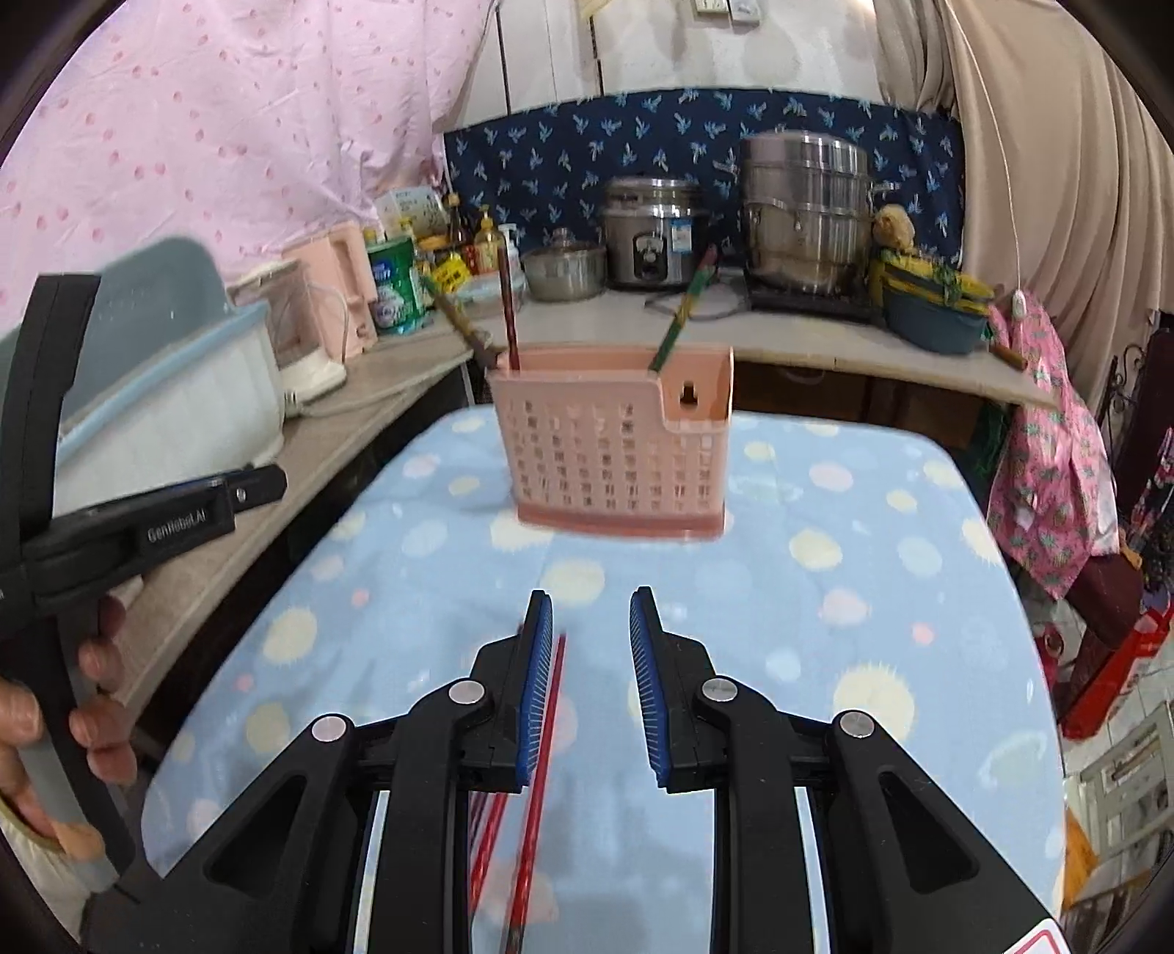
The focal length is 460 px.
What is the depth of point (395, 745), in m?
0.067
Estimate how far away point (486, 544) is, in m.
0.398
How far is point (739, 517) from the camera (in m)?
0.391
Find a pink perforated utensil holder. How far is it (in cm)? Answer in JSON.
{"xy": [617, 448], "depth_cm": 34.1}
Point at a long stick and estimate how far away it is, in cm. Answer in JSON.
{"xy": [532, 813], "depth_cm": 20.9}
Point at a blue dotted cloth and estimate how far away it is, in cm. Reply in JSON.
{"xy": [853, 581], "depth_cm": 31.4}
